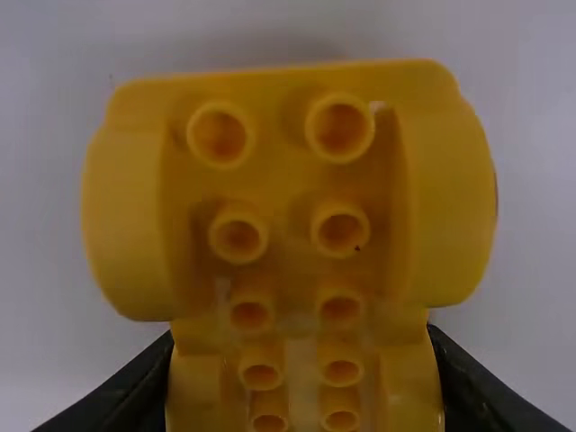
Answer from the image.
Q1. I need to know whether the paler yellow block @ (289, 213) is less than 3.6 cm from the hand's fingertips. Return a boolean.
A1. False

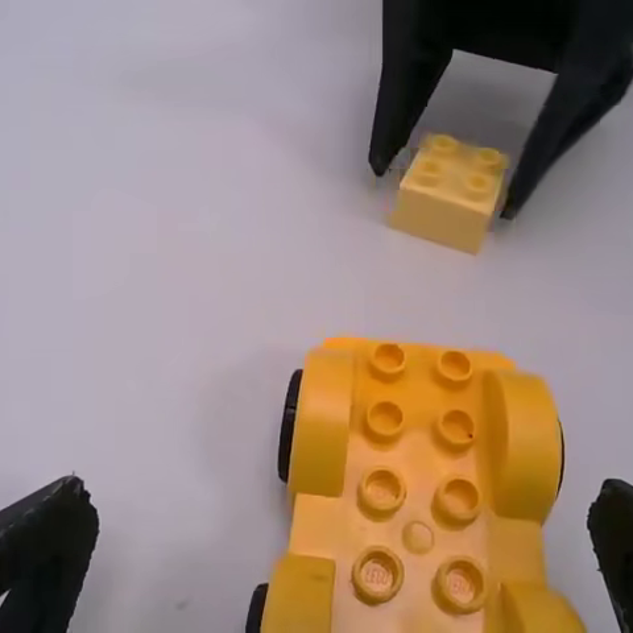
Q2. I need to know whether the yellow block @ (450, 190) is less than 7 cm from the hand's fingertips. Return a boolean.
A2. False

